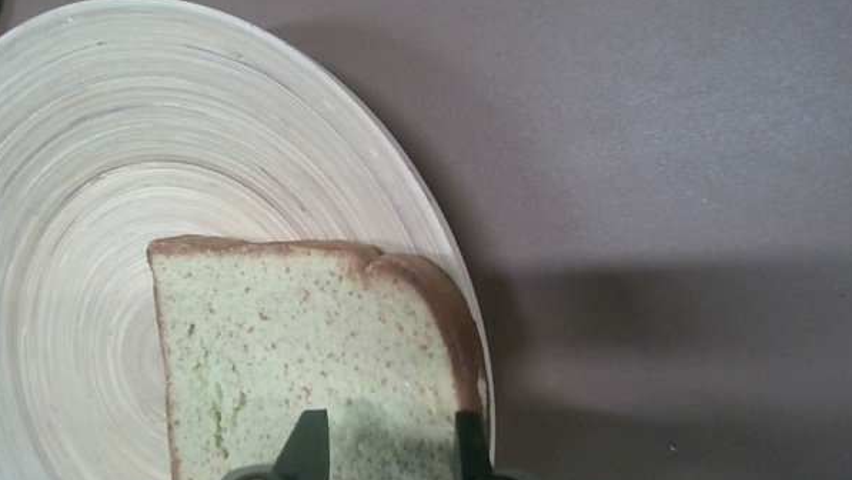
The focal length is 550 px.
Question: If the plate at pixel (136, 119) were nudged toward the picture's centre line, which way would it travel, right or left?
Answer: Right.

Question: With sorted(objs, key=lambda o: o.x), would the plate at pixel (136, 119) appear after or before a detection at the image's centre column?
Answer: Before.

